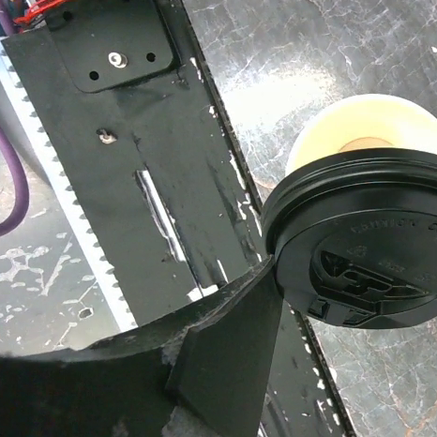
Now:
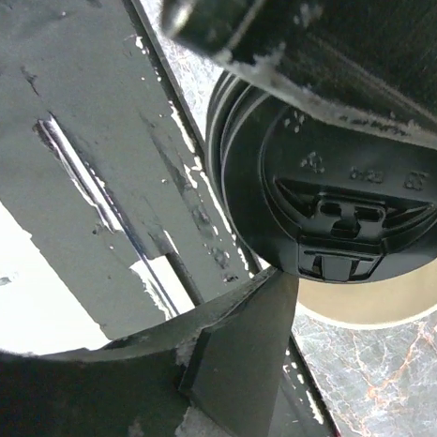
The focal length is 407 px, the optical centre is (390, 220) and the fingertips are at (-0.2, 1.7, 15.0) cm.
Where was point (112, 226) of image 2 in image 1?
[178, 256]
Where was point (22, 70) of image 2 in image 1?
[132, 135]
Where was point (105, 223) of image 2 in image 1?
[172, 253]
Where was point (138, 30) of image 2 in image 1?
[211, 102]
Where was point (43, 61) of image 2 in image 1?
[146, 128]
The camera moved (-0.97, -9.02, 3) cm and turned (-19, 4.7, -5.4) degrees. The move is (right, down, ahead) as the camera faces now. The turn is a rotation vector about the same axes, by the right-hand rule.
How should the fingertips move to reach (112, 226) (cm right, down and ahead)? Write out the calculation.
Same point in image 1: (178, 256)
Lens distortion: small
Corrected for the turn = (178, 256) rotated by (19, -4.7, 5.4) degrees = (129, 93)
Shift in y = 93 − 226 = -133 px
Pixels from centre = 93 − 220 = -127 px
Depth = (focal length × move down − pixels from centre × move ahead) ÷ shift = (407 × (-9.02) − (-127) × 3) ÷ (-133) = (-3671.14 − (-381)) ÷ (-133) = -3290.14 ÷ (-133) = 24.7 cm
Right of the camera ≈ -17.1 cm
Down from the camera ≈ 0.4 cm
Offset = (right, down, depth) − fingertips = (-17.1, 0.4, 24.7) − (-0.2, 1.7, 15.0) = (-16.9, -1.3, 9.7) cm
Between the fingers? no
